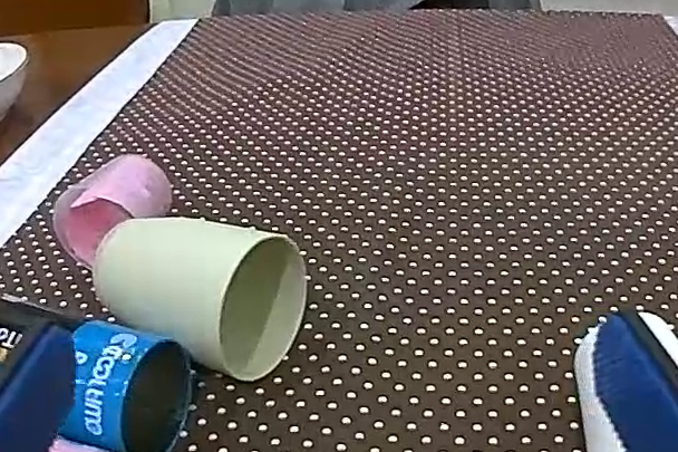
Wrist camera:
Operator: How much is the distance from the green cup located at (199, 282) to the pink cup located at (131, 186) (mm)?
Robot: The straight-line distance between the green cup located at (199, 282) and the pink cup located at (131, 186) is 138 millimetres.
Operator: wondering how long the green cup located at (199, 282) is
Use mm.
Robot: End to end, the green cup located at (199, 282) spans about 121 millimetres.
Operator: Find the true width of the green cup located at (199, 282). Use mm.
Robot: A gripper closing on the green cup located at (199, 282) needs an opening of about 64 millimetres.
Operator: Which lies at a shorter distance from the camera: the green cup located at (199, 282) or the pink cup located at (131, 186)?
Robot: Out of the green cup located at (199, 282) and the pink cup located at (131, 186), closest to the camera is the green cup.
